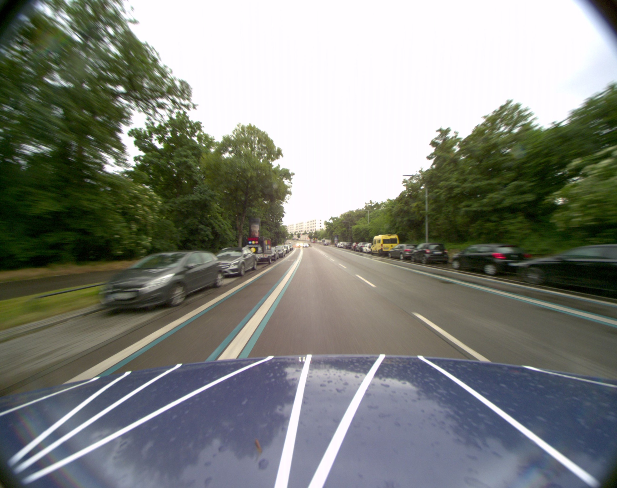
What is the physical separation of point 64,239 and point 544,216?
2586cm

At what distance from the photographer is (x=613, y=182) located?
824 cm

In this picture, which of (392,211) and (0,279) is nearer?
(0,279)

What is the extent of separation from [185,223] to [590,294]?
28135 mm

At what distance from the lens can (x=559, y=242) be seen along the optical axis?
1142cm

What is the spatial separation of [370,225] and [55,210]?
3329cm

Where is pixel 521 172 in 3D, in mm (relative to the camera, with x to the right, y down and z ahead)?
(14525, -5029, 14859)

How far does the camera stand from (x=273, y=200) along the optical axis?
20.9 m

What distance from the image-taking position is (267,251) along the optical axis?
18.0m

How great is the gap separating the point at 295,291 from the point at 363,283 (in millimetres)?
2714

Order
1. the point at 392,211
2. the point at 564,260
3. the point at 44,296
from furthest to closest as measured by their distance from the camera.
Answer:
1. the point at 392,211
2. the point at 44,296
3. the point at 564,260

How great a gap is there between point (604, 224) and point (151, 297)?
53.9ft

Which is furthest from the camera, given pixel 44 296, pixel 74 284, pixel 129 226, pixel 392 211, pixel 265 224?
pixel 265 224

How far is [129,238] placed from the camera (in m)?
13.3

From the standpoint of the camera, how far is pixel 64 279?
31.8 feet

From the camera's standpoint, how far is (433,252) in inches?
602

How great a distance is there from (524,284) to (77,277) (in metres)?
19.1

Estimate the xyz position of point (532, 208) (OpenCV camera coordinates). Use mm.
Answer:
(16327, -2748, 15905)

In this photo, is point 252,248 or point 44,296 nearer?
point 44,296

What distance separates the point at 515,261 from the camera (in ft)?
30.7

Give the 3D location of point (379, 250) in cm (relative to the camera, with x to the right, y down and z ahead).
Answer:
(829, 52, 2575)

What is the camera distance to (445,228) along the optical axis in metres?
19.8
